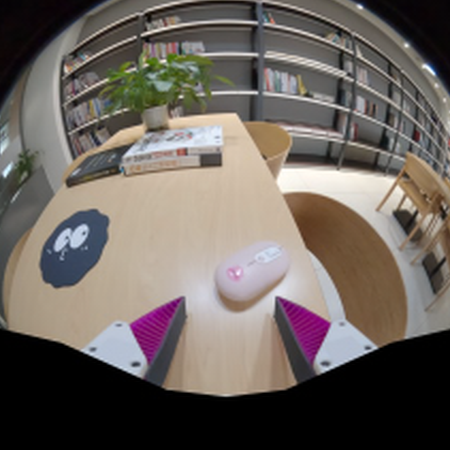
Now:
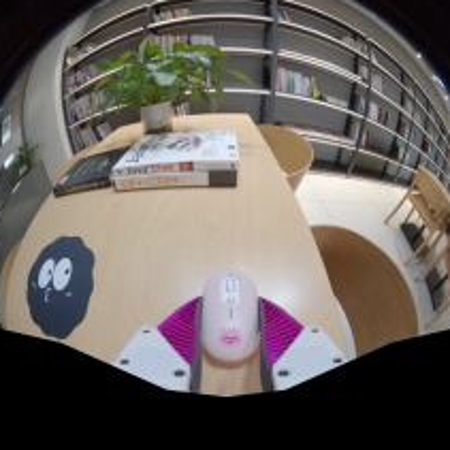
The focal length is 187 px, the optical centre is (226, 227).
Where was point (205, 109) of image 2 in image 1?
[196, 111]
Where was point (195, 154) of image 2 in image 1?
[188, 143]
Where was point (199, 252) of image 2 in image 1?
[192, 207]
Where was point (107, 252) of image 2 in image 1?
[120, 215]
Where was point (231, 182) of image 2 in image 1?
[217, 162]
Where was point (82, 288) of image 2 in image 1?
[97, 242]
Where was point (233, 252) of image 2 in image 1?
[218, 206]
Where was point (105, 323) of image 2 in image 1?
[117, 261]
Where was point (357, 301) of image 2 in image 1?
[336, 259]
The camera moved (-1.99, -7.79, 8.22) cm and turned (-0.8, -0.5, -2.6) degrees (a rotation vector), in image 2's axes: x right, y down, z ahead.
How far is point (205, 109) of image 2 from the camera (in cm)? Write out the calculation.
Match in image 1: (196, 111)
Lens distortion: too large to triangulate
Depth by eye ~ 161.1 cm
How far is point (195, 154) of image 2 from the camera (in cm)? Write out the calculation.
Match in image 1: (188, 143)
Lens distortion: too large to triangulate
Depth by eye ~ 34.8 cm
